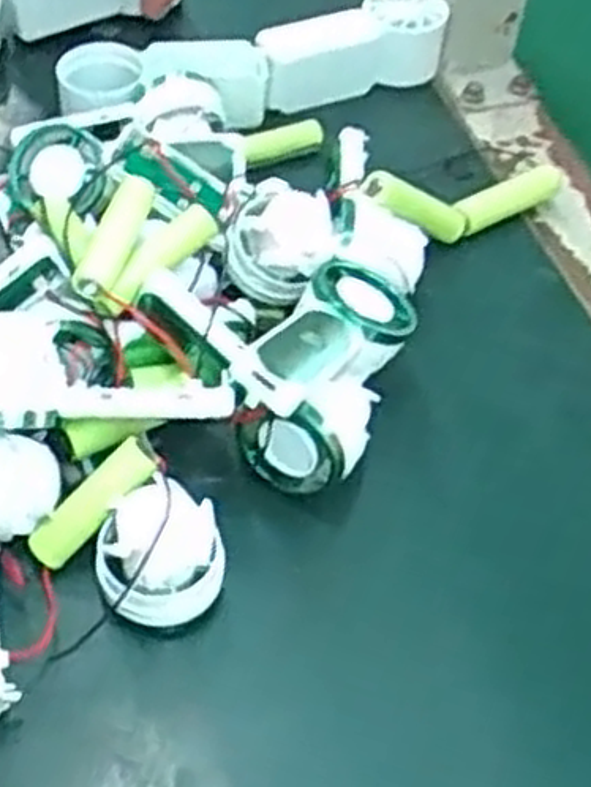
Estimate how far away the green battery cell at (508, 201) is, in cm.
48.2
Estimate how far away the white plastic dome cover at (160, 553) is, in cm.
36.5
